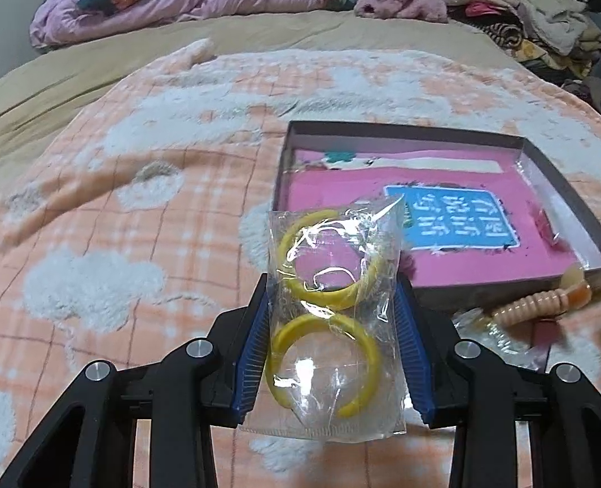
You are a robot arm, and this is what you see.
From where this photo was taken, how far away is pixel (166, 24)?
[A] 115.5 centimetres [B] 190.3 centimetres
A

From where this photo was taken, how far away is pixel (347, 20)?
[A] 170.1 centimetres [B] 108.0 centimetres
B

From where this photo was taken, how far away is pixel (138, 172)?
[A] 66.7 centimetres [B] 131.1 centimetres [C] 17.3 centimetres [D] 33.9 centimetres
D

From where this photo was taken, how far away is pixel (306, 398)?
[A] 18.9 centimetres [B] 10.0 centimetres
B

From where this photo was taken, how far away is pixel (214, 287)?
[A] 262.6 centimetres [B] 55.1 centimetres [C] 120.3 centimetres [D] 25.3 centimetres
D

From where this photo was taken, how far away is pixel (479, 5)?
[A] 75.5 centimetres [B] 119.6 centimetres
B

Find the distance between pixel (204, 103) and the camera.
[A] 28.7 centimetres [B] 48.8 centimetres
B

Distance of pixel (306, 398) relative to pixel (204, 103)?
[A] 83.1 centimetres [B] 49.0 centimetres
B

